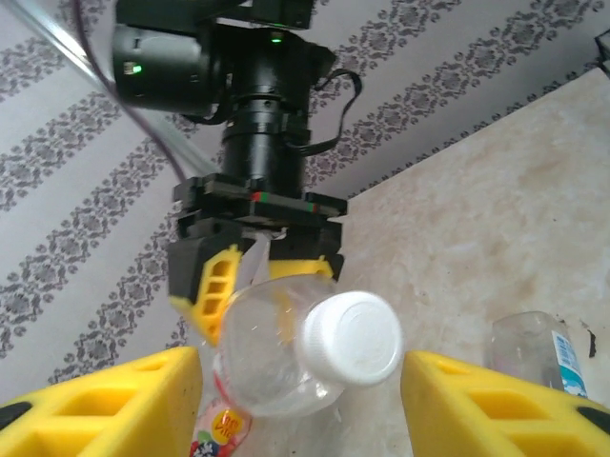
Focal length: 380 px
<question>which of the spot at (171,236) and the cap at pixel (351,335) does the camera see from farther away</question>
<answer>the spot at (171,236)</answer>
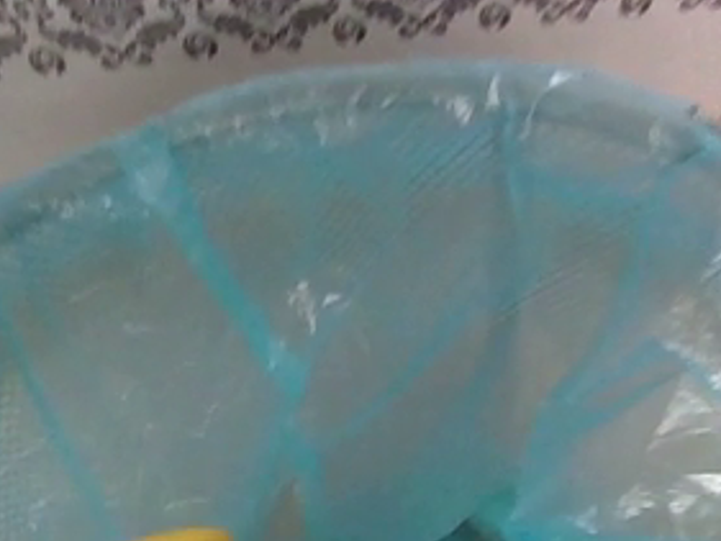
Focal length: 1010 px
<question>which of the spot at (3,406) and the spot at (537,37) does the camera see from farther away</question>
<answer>the spot at (537,37)</answer>
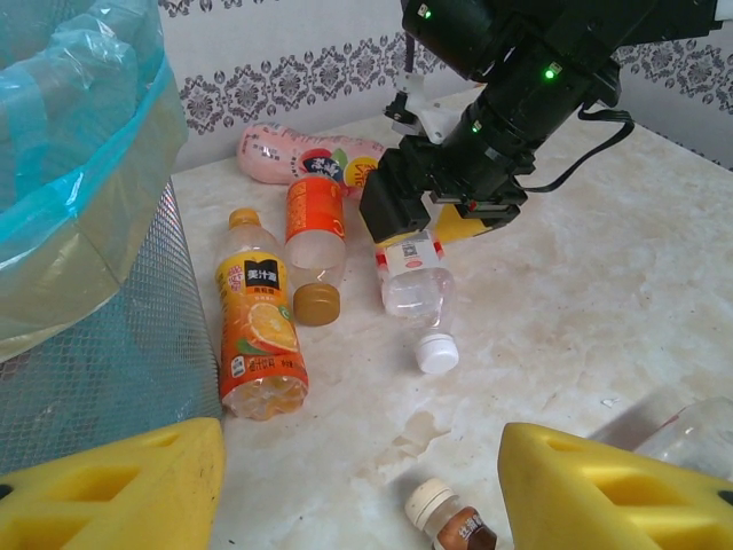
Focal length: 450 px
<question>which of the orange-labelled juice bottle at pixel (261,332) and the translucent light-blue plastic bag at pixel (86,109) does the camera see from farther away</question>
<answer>the orange-labelled juice bottle</answer>
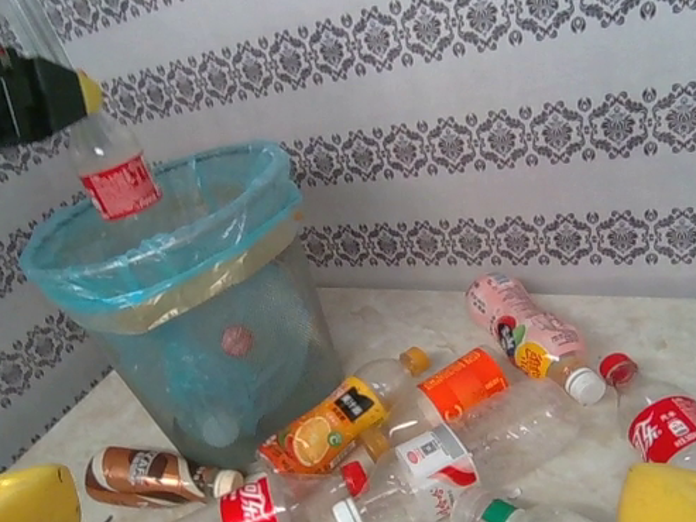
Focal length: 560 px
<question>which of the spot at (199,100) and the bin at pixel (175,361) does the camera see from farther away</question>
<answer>the spot at (199,100)</answer>
